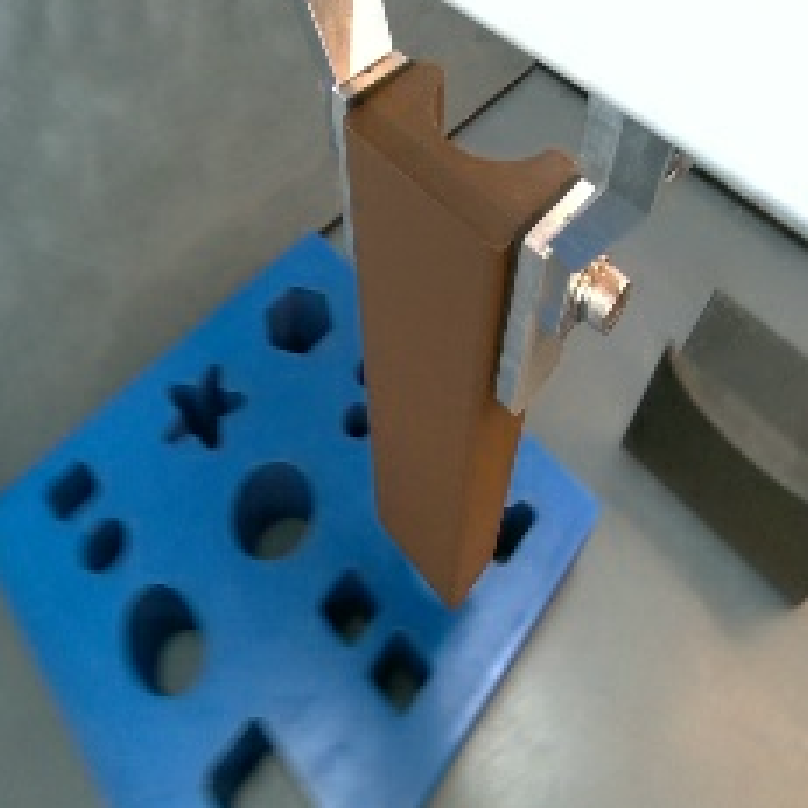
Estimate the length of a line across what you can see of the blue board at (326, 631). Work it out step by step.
Actual size ≈ 22.3 cm
Opposite edges: (121, 393), (442, 766)
Apparent size = √((442 - 121)² + (766 - 393)²) = 492 px
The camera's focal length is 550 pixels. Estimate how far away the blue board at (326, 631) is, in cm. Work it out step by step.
Depth = focal length · actual size / apparent size = 550 · 22.3 / 492 = 24.9 cm
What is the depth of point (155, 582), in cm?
25.7
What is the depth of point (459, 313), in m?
0.128
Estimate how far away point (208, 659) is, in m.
0.242
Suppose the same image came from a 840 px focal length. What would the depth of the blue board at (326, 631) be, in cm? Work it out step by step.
Depth = focal length · actual size / apparent size = 840 · 22.3 / 492 = 38.1 cm
